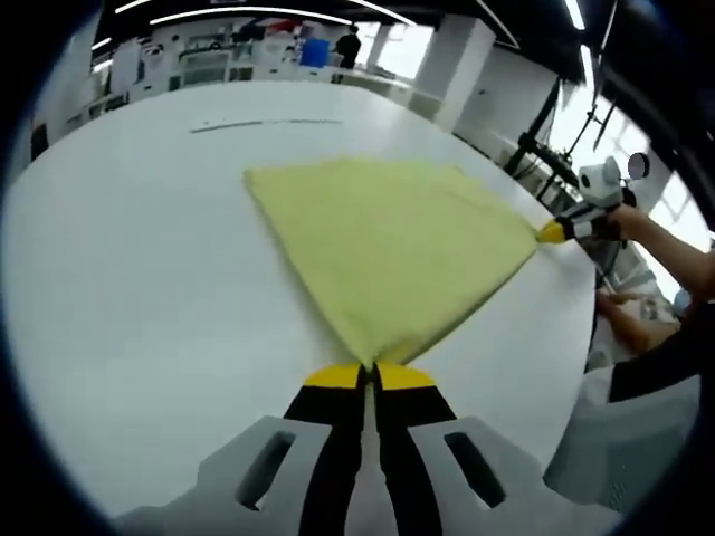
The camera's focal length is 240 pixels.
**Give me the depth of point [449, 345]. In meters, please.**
It's roughly 0.151 m from the lens.

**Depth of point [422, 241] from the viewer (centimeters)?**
Its depth is about 21.3 cm.

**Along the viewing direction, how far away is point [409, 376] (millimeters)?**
Its depth is about 95 mm.

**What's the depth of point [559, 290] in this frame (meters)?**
It's about 0.251 m away.

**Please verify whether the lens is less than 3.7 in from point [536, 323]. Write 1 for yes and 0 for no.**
0

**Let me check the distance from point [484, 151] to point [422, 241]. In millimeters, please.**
Just about 5035 mm.

